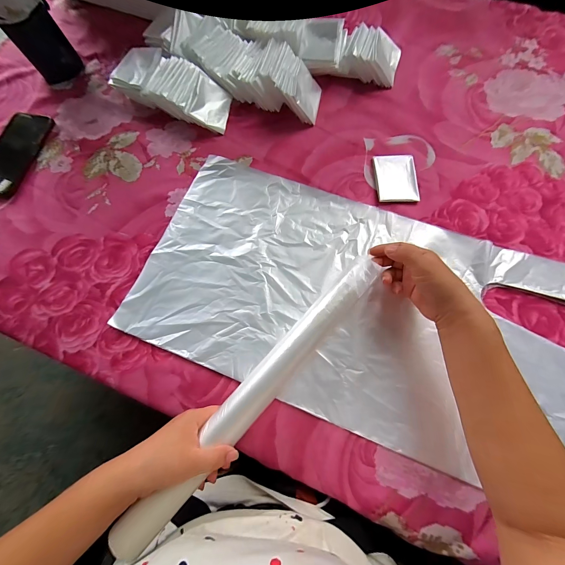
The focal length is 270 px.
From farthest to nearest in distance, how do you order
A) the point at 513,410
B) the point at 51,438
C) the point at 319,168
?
the point at 51,438 → the point at 319,168 → the point at 513,410

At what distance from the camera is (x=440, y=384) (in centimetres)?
33.8

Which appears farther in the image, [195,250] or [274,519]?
[195,250]

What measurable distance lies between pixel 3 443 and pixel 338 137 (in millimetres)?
1247

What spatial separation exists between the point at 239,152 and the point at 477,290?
0.422 m

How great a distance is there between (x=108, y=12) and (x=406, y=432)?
0.932 metres

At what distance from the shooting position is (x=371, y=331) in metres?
0.361

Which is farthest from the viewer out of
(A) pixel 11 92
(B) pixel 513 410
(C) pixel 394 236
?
(A) pixel 11 92

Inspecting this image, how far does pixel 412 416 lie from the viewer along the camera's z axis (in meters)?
0.331

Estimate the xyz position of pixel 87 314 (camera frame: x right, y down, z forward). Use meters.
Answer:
(-0.274, 0.046, 0.373)

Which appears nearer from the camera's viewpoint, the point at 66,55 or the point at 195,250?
the point at 195,250

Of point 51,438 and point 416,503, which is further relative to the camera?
point 51,438

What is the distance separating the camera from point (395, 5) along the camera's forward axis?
53.6cm

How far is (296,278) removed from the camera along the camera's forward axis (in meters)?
0.382

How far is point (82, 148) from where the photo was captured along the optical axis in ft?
1.479

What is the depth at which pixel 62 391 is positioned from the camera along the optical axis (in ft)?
2.934

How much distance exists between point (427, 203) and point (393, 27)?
0.396 meters

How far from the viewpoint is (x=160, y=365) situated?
0.354m

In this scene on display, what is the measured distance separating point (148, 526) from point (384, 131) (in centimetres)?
61.3

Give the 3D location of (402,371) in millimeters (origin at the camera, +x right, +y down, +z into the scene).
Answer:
(157, 116, 347)

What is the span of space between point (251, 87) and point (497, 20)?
0.511 metres

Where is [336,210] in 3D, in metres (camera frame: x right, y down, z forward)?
(0.084, -0.111, 0.411)

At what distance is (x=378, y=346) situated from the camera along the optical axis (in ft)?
1.168
